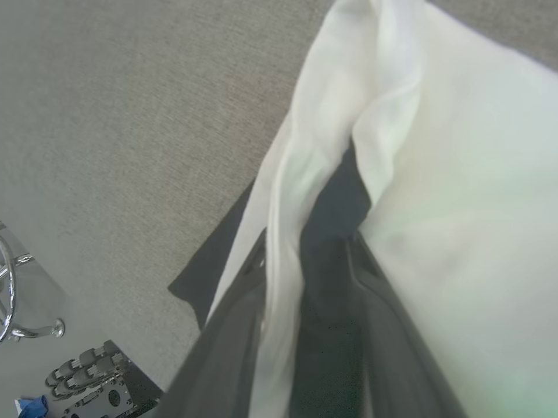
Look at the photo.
the surface at (223, 234) observed depth (cm): 13.2
lens-to-surface at (65, 156) distance (cm): 19.4
more distant of the surface at (155, 224) / the surface at (244, 70): surface at (155, 224)
closer to camera (the surface at (519, 82) vs the surface at (146, 194)): surface at (519, 82)
the surface at (163, 220) range from camera (cm): 15.4
range the surface at (65, 156) to the surface at (223, 234) (cm): 13.8
straight-line distance the surface at (519, 82) to the surface at (244, 70) (cm): 10.8
estimated 3D distance, the surface at (146, 194) to the surface at (155, 224) (cm): 1.7
